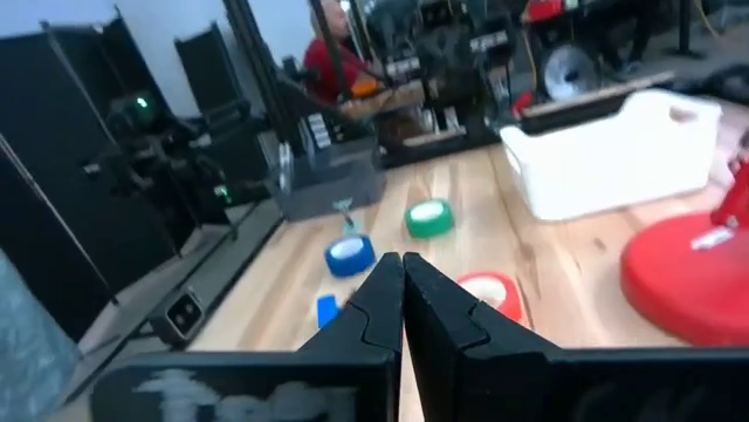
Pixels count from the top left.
* **hand lateral shift for the red tape roll at (487, 285) (metres; use signs: + is right):** +0.09
* **the white bin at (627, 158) sideways distance from gripper (metres; positive means right):** +0.25
* **required vertical gripper shift to the red tape roll at (487, 285), wrist frame (metres; positive means up):** -0.13
* **viewer distance to the red tape roll at (487, 285) (metres):** 0.35
